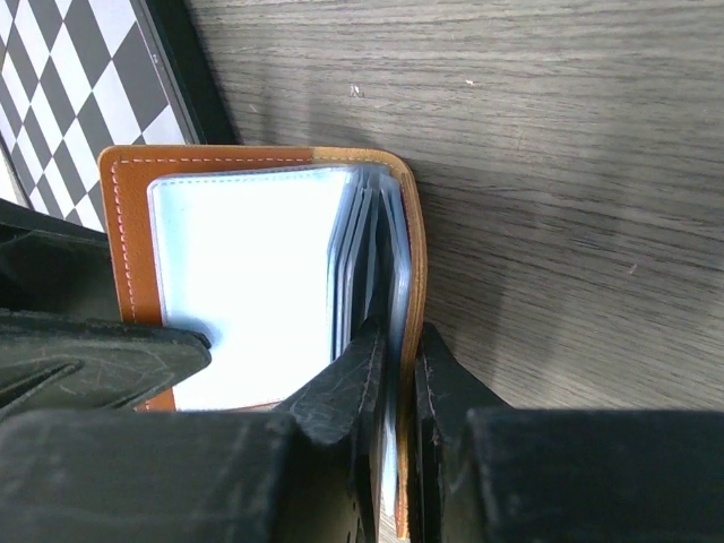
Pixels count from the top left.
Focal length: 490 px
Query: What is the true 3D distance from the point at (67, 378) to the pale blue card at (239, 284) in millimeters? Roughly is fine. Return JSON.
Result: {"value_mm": 57}
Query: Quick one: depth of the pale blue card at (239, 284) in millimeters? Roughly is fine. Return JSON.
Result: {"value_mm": 155}
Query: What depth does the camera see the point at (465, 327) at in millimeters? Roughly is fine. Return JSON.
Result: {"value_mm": 162}
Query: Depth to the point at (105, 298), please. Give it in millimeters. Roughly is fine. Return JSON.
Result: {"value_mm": 193}
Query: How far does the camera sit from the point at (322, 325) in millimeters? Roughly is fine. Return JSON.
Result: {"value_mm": 159}
